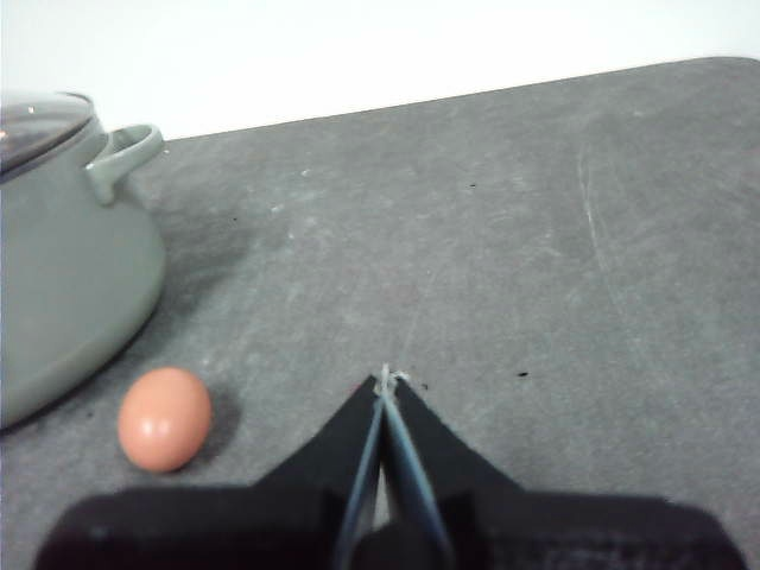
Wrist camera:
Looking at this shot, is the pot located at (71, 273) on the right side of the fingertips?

no

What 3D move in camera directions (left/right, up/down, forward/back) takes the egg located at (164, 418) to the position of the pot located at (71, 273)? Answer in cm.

left by 6.9 cm, up by 6.9 cm, forward by 4.4 cm

